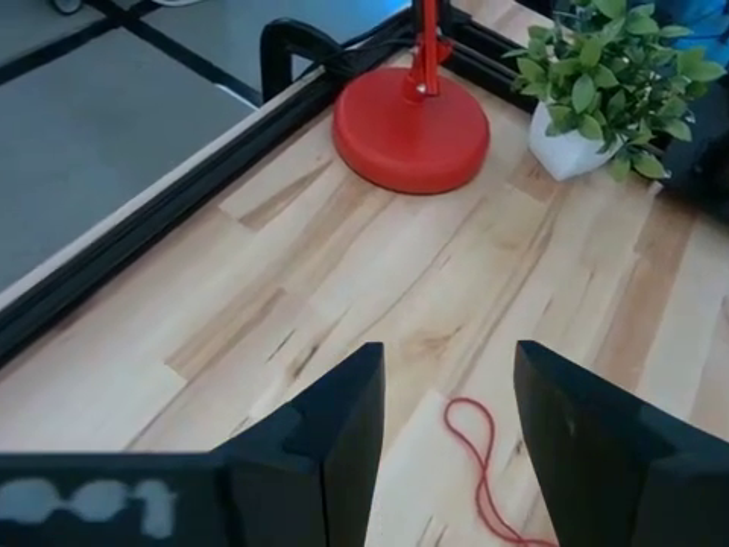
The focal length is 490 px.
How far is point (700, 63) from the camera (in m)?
0.37
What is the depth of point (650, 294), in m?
0.43
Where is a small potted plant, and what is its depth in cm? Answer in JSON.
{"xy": [605, 73], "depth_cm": 36.6}
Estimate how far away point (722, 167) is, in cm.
46.3
